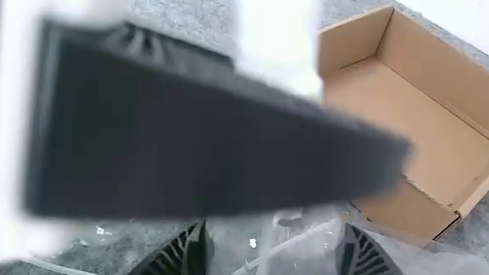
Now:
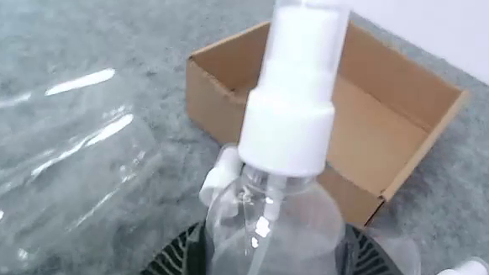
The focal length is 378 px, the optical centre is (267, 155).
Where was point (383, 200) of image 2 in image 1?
[458, 216]
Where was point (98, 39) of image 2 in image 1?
[171, 31]
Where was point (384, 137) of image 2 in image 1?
[453, 149]
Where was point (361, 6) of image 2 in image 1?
[432, 11]
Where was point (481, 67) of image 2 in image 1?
out of view
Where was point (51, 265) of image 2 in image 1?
[121, 245]
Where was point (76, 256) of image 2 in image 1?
[145, 239]
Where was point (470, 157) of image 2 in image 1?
out of view
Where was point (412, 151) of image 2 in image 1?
[483, 166]
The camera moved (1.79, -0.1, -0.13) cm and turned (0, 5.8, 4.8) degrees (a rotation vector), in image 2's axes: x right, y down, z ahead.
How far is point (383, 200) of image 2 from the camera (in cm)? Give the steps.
Match in image 1: (458, 216)
Lens distortion: small
Corrected for the turn = (458, 216) rotated by (0, -5.8, -4.8) degrees = (416, 199)
Disparity in x = 416 − 383 = 33 px
Pixels from centre = 416 − 267 = 149 px
Depth = (focal length × move right − pixels from centre × move ahead) / disparity = (378 × 1.79 − 149 × (-0.13)) / 33 = (676.62 − (-19.37)) / 33 = 695.99 / 33 = 21.1 cm
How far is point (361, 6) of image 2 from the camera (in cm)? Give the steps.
Match in image 1: (432, 11)
Lens distortion: small
Corrected for the turn = (432, 11) rotated by (0, -5.8, -4.8) degrees = (376, 5)
Disparity in x = 376 − 361 = 15 px
Pixels from centre = 376 − 267 = 109 px
Depth = (focal length × move right − pixels from centre × move ahead) / disparity = (378 × 1.79 − 109 × (-0.13)) / 15 = (676.62 − (-14.17)) / 15 = 690.79 / 15 = 46.1 cm
